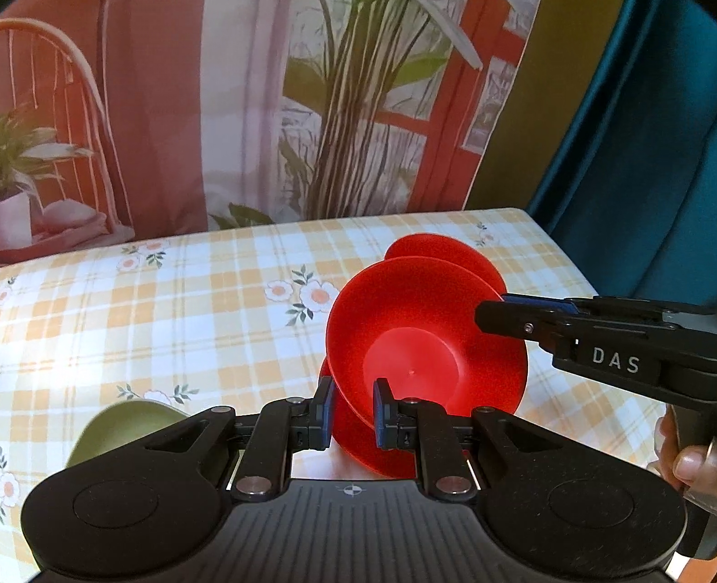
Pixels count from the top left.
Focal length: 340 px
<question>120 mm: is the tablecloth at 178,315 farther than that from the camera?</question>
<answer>yes</answer>
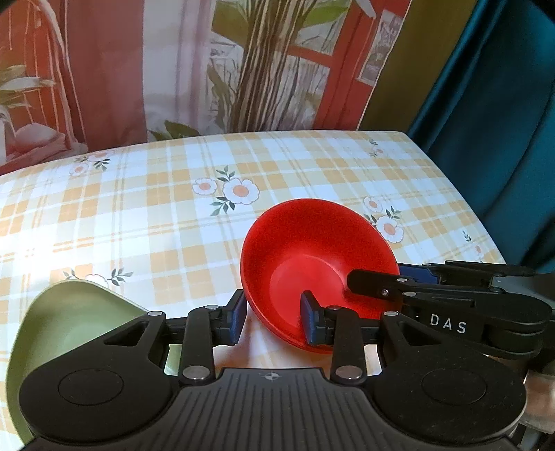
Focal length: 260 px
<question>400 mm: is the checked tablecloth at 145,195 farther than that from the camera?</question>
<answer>no</answer>
